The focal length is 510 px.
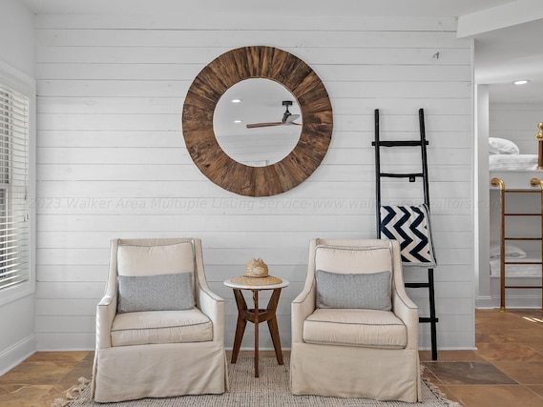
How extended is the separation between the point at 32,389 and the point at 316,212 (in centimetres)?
230

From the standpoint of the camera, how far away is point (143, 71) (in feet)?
12.9

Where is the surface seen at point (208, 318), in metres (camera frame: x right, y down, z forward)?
(-0.38, 0.70, 3.07)

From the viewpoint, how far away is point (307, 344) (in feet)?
9.92

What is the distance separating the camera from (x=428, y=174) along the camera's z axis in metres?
3.98

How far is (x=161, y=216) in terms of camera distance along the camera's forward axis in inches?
156

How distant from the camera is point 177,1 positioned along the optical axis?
365 cm

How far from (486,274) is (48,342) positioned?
4.35m

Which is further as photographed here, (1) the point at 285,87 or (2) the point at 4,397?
(1) the point at 285,87

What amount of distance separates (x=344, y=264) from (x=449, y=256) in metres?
1.07

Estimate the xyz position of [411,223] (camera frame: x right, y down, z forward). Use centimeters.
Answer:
(103, 15, 378)

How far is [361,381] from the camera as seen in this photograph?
9.78ft

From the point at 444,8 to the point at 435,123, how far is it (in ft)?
2.78

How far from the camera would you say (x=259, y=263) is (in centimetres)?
350

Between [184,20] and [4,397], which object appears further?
[184,20]

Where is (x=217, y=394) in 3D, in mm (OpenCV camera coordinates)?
(-324, 1135, 3026)

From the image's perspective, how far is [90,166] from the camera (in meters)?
3.93

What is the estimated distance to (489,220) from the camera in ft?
18.1

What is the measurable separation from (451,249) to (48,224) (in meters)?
3.16

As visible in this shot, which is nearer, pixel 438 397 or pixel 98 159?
pixel 438 397

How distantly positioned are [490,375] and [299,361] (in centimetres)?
140
